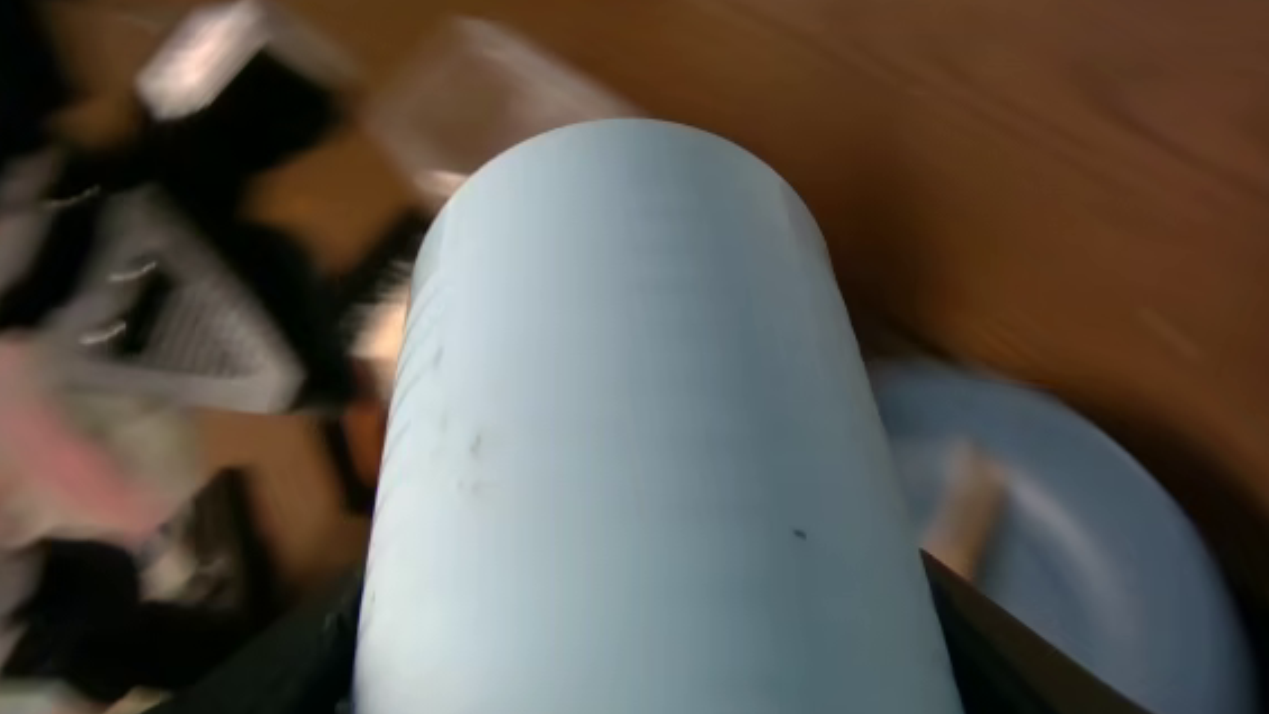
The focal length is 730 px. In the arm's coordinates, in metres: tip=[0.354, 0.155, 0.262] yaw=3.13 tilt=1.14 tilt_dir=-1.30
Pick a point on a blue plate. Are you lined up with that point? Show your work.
Blue plate: pixel (1099, 566)
Spot straight below the gripper: (618, 616)
Error right in the image ≈ 0.066 m
Error up in the image ≈ 0.074 m
Image right, in the arm's axes = (cos(yaw), sin(yaw)) = (cos(3.13), sin(3.13)) = (-1.000, 0.012)
Image up, in the arm's axes = (-sin(yaw), cos(yaw)) = (-0.012, -1.000)
Move = error right · image right + error up · image up = 0.066 · (-1.000, 0.012) + 0.074 · (-0.012, -1.000) = (-0.067, -0.073) m
New position = tip + move = (0.354, 0.155) + (-0.067, -0.073) = (0.287, 0.082) m
Distance to move = √((-0.067)² + (-0.073)²) = 0.099 m
Lined up (within 0.02 m)? 0.099 ≥ 0.02, so no
